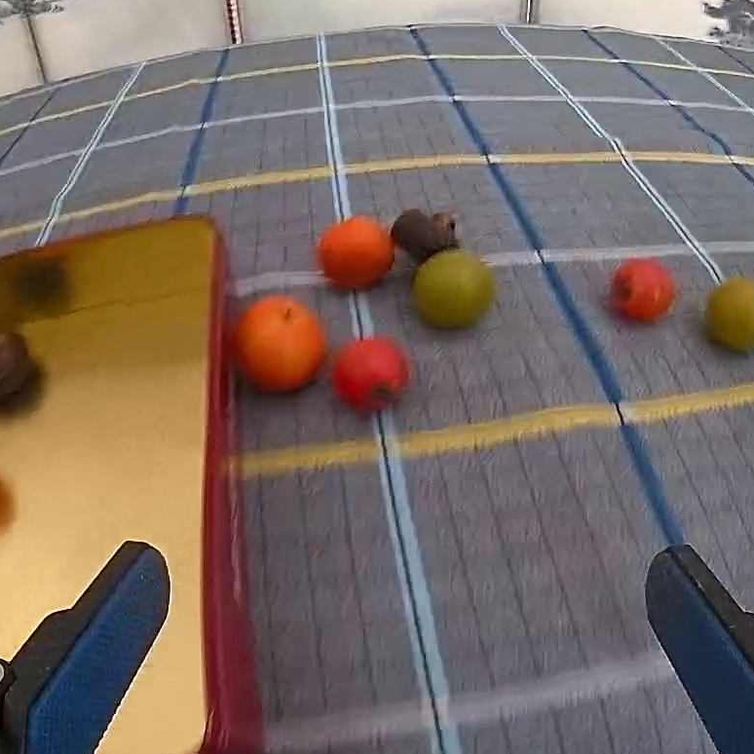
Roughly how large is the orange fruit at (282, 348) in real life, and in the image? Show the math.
Actual size ≈ 4.0 cm
Opposite edges: (245, 310), (312, 378)
Size in pixels = √((312 − 245)² + (378 − 310)²) = 95 px
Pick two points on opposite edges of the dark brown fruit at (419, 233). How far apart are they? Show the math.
Actual size ≈ 3.2 cm
Opposite edges: (395, 244), (453, 219)
Size in pixels = √((453 − 395)² + (244 − 219)²) = 63 px
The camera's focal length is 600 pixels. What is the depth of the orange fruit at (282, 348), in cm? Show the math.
Depth = focal length × actual size / size in pixels = 600 × 4.0 / 95 = 25.3 cm
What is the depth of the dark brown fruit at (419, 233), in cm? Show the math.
Depth = focal length × actual size / size in pixels = 600 × 3.2 / 63 = 30.5 cm
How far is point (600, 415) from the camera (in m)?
0.249
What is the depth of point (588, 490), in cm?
22.5
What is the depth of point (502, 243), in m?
0.326
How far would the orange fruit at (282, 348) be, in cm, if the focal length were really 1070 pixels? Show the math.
Depth = focal length × actual size / size in pixels = 1070 × 4.0 / 95 = 45.1 cm
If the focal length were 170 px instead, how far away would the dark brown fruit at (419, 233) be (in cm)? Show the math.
Depth = focal length × actual size / size in pixels = 170 × 3.2 / 63 = 8.6 cm
